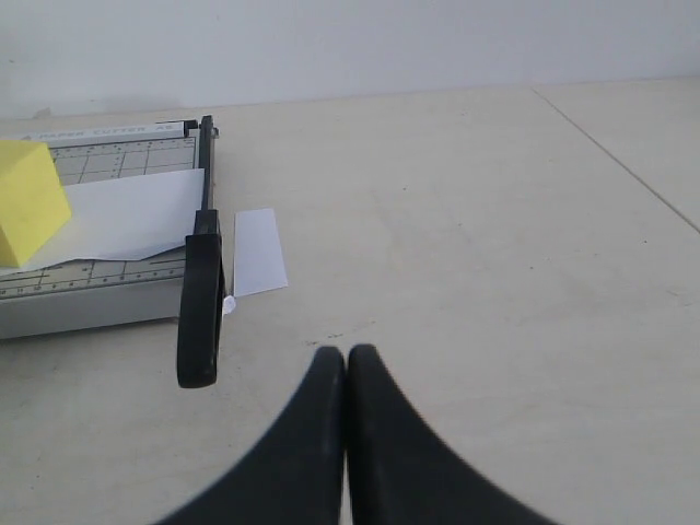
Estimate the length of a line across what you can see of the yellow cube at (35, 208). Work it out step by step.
Real span ≈ 7.3 cm
Endpoints: (35, 142), (35, 252)
Span in pixels = 252 − 142 = 110 px
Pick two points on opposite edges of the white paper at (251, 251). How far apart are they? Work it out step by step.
Real span ≈ 3.7 cm
Endpoints: (234, 255), (280, 246)
Span in pixels = √((280 − 234)² + (255 − 246)²) = 47 px
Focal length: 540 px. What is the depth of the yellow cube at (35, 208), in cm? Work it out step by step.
Distance from the camera = focal length × real span / span in pixels = 540 × 7.3 / 110 = 35.8 cm
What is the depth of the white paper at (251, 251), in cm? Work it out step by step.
Distance from the camera = focal length × real span / span in pixels = 540 × 3.7 / 47 = 42.5 cm
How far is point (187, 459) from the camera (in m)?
0.288
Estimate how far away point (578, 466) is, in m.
0.284
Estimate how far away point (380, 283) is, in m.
0.396
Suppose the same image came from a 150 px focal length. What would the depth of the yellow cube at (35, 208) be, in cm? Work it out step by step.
Distance from the camera = focal length × real span / span in pixels = 150 × 7.3 / 110 = 10.0 cm
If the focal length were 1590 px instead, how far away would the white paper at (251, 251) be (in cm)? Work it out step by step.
Distance from the camera = focal length × real span / span in pixels = 1590 × 3.7 / 47 = 125.2 cm
